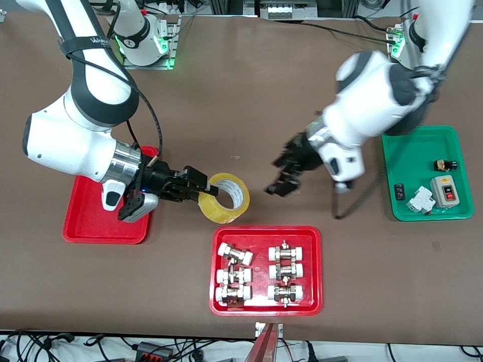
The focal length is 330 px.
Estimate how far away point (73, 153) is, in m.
0.556
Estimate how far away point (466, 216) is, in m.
1.059
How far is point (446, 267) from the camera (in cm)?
102.6
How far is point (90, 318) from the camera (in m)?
0.977
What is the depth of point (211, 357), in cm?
95.0
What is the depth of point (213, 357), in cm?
95.0
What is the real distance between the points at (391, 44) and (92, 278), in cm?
133.5
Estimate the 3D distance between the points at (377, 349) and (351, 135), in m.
0.722
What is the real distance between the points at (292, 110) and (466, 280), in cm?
80.0
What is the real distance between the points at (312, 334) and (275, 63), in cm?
95.9
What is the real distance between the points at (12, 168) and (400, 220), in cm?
132.9
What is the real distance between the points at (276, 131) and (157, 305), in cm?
68.7
